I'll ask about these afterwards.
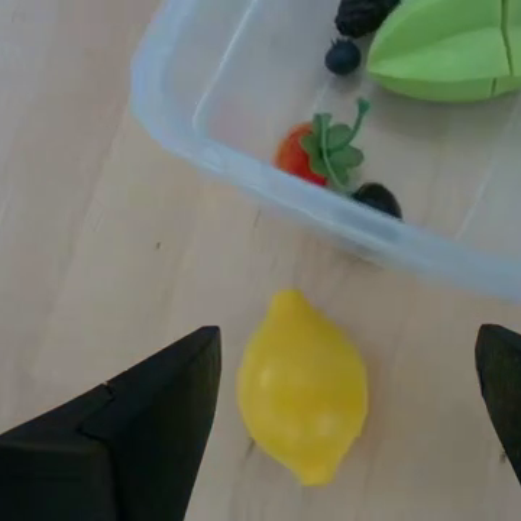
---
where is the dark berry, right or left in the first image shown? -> right
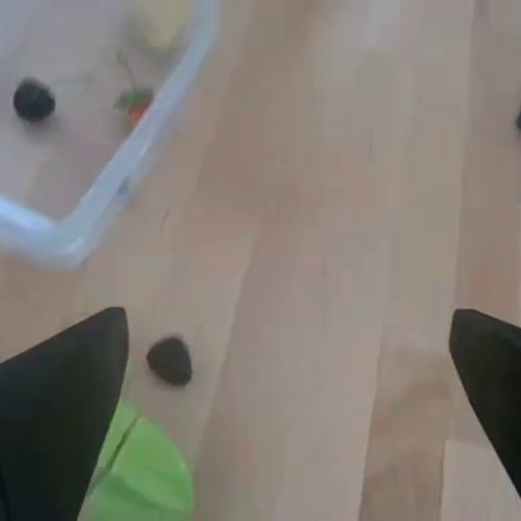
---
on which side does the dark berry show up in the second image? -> left
